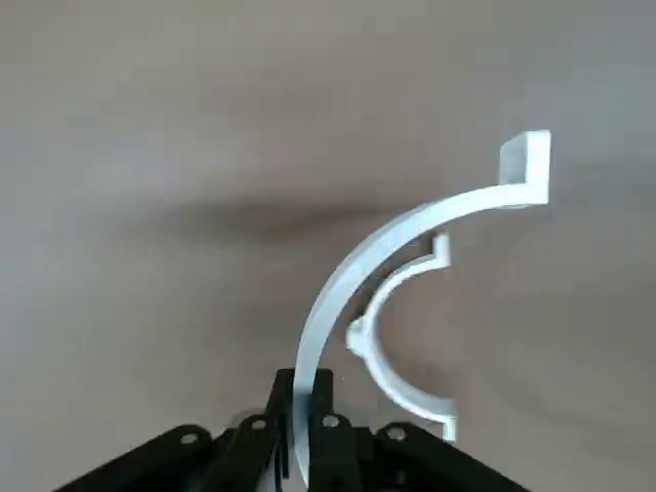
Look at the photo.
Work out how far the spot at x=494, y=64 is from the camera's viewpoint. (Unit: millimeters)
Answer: I'd estimate 248 mm.
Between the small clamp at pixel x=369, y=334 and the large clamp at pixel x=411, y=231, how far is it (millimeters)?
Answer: About 162 mm.
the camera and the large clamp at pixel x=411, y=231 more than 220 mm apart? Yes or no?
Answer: No
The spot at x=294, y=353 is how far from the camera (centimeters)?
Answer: 31.6 cm or so.
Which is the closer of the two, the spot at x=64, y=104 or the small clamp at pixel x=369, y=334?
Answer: It looks like the small clamp at pixel x=369, y=334 is nearer.
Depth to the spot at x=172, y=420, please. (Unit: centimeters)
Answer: Estimated at 35.9 cm.
